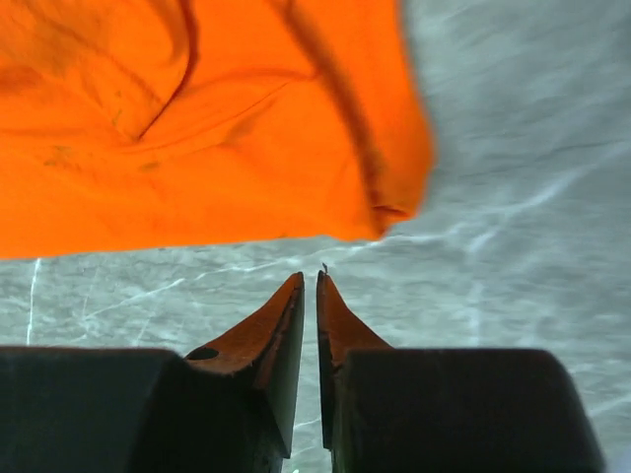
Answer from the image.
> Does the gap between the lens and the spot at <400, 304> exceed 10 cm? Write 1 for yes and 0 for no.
1
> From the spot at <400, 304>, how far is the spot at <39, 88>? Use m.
0.215 m.
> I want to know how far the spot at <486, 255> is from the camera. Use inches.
8.2 in.
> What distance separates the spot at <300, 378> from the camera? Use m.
0.286 m.
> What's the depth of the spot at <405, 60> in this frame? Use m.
0.156 m.
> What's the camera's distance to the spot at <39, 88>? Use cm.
17.4 cm.
